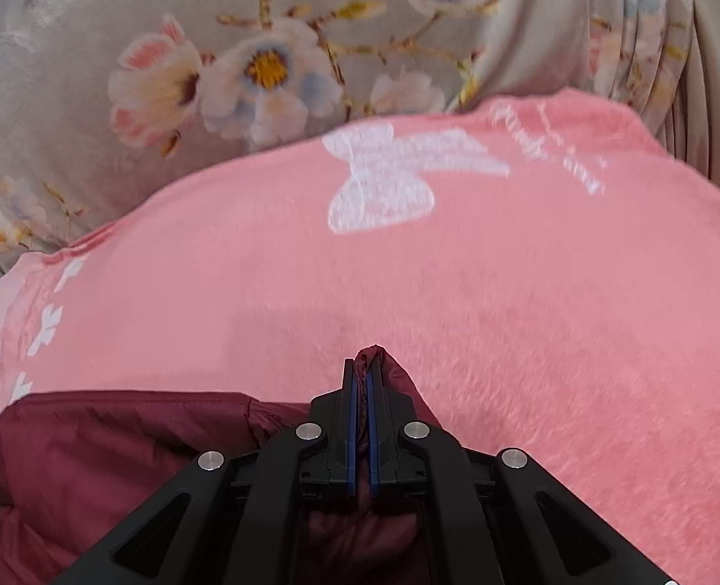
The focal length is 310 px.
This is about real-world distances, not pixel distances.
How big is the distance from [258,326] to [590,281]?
0.810 feet

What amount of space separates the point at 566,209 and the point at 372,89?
13.98 inches

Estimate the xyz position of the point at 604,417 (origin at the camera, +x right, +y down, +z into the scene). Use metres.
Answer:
(0.124, 0.064, 0.113)

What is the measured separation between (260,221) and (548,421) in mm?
317

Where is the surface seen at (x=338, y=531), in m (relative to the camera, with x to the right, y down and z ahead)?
(-0.007, 0.079, 0.081)

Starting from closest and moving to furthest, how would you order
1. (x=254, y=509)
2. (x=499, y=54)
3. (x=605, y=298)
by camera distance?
(x=254, y=509) → (x=605, y=298) → (x=499, y=54)

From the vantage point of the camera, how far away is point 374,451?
76mm

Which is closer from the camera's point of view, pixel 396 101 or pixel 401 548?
pixel 401 548

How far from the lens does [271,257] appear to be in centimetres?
28.5

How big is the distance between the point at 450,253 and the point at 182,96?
1.428 ft

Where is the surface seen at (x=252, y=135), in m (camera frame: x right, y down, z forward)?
(-0.177, -0.257, 0.446)

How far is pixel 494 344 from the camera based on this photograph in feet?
0.55

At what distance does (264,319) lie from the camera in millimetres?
235

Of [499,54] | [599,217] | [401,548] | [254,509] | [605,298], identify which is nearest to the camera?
[254,509]

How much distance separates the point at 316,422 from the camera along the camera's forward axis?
85mm

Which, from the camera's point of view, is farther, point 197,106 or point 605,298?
point 197,106

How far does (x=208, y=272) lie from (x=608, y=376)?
34.1cm

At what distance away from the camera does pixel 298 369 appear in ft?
0.65

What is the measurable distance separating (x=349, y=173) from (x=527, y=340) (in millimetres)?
291

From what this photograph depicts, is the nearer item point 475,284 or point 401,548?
point 401,548

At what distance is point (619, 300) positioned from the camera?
157 millimetres

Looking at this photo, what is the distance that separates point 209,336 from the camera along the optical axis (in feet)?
0.78

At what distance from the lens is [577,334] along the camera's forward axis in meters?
0.15
